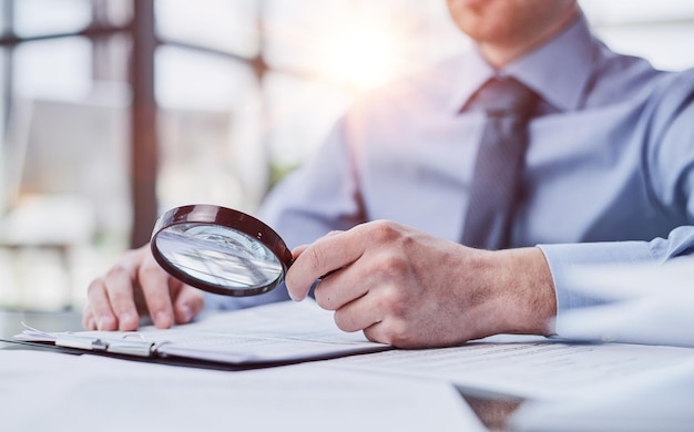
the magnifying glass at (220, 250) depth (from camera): 62.0 centimeters
